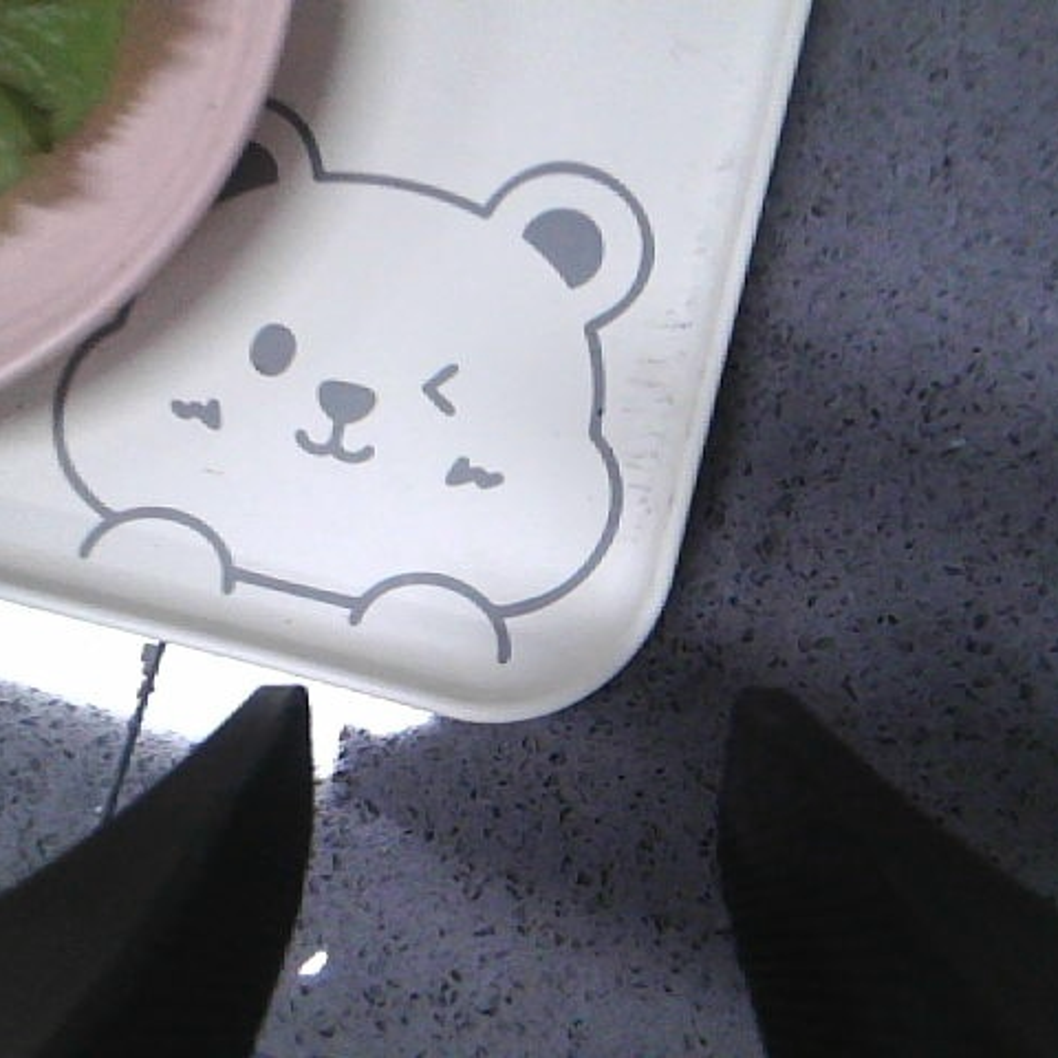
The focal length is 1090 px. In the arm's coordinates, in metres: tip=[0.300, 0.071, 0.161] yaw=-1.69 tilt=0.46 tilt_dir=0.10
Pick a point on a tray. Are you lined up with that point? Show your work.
Tray: pixel (380, 450)
Going straight down, the gripper lands at: (561, 702)
Gap right in the picture ≈ -0.038 m
Gap up in the picture ≈ 0.046 m
Picture right, in the arm's axes = (cos(yaw), sin(yaw)) = (cos(-1.69), sin(-1.69)) = (-0.119, -0.993)
Picture up, in the arm's axes = (-sin(yaw), cos(yaw)) = (0.993, -0.119)
Move = gap right · picture right + gap up · picture up = -0.038 · (-0.119, -0.993) + 0.046 · (0.993, -0.119) = (0.050, 0.032) m
Target = tip + move = (0.300, 0.071) + (0.050, 0.032) = (0.350, 0.103) m
Distance to move = √(0.050² + 0.032²) = 0.059 m
Lined up (within 0.02 m)? 0.059 ≥ 0.02, so no
